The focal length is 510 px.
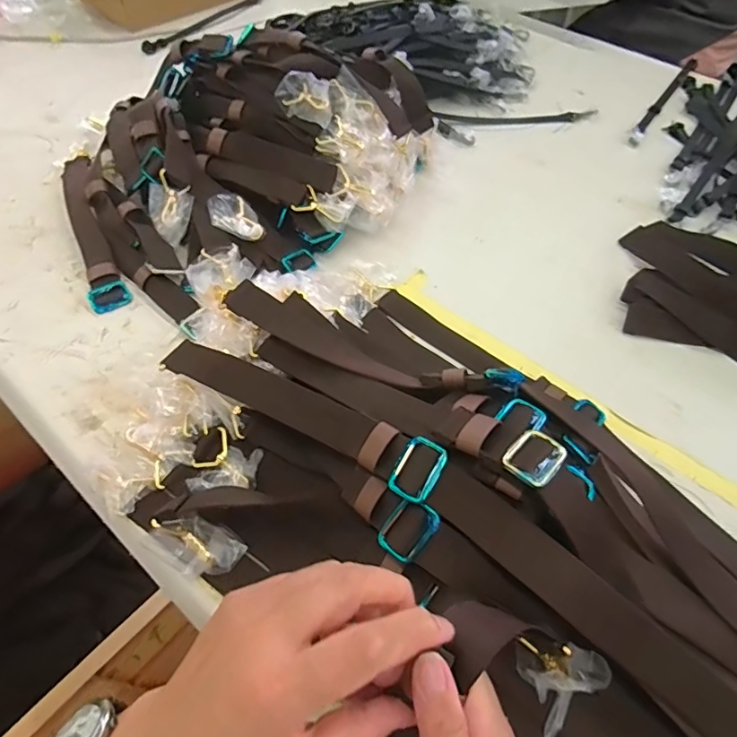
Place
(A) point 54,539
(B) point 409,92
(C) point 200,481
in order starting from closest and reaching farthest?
(C) point 200,481 < (B) point 409,92 < (A) point 54,539

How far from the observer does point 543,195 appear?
2.554 ft

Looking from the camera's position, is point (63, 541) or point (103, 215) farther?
point (63, 541)

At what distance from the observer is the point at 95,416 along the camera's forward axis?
0.522 meters

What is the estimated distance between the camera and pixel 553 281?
671 millimetres

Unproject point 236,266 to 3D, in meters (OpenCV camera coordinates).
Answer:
(-0.164, -0.126, 0.631)

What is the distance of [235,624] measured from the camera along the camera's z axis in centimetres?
26.2

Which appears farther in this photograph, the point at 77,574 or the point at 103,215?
the point at 77,574

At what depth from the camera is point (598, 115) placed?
35.63 inches

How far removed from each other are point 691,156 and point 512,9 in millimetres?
607

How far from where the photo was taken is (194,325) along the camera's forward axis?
0.563m

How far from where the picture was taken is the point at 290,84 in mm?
637

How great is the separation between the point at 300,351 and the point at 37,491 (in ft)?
3.097

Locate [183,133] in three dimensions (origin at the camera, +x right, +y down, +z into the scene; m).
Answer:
(-0.245, -0.311, 0.675)

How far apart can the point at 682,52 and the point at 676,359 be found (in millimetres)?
1059

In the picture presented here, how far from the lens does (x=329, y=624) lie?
25.3 centimetres

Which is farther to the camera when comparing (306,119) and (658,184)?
(658,184)

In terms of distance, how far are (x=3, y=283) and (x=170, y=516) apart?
1.414 feet

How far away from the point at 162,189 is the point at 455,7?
690 mm

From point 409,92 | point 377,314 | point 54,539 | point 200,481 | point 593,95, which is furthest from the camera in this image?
point 54,539

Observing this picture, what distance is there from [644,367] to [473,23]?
0.755 meters

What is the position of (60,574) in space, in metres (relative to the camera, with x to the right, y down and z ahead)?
(-0.647, 0.432, 1.072)

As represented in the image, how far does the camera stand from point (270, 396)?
0.451 meters
